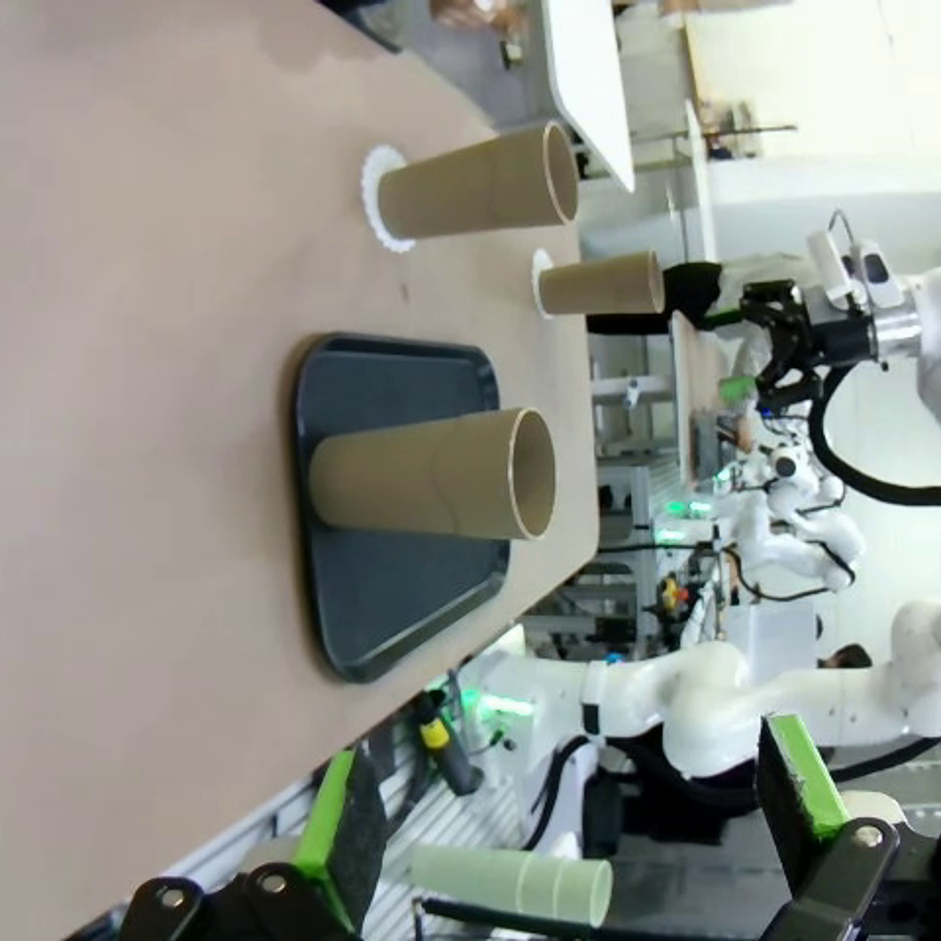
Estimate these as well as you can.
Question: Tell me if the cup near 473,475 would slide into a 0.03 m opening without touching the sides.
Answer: No

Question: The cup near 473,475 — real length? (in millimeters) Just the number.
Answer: 172

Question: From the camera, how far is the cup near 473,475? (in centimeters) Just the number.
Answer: 42.2

